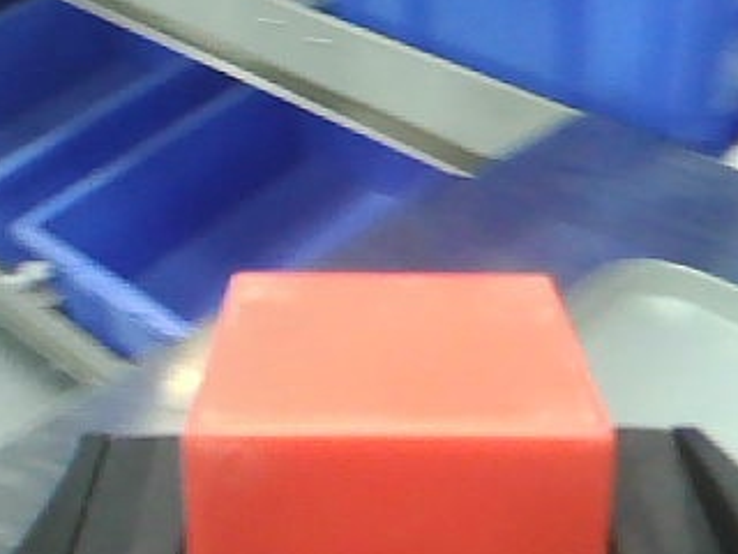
Which is the more distant of the red block at pixel <393, 518> and point <372, 169>?
Answer: Point <372, 169>.
Depth of point <439, 308> from the viewer?
Answer: 10.6 cm.
Of the two, point <8, 45> and point <123, 12>, which one is farther back?
Answer: Point <8, 45>.
Point <732, 545> — depth?
Answer: 8.9 cm.
Would you say point <660, 160> sits under 100 cm away from the camera? Write 1 for yes and 0 for no.
Answer: 1
I want to know how far point <593, 536> is from the camera.
Answer: 8.8 cm.
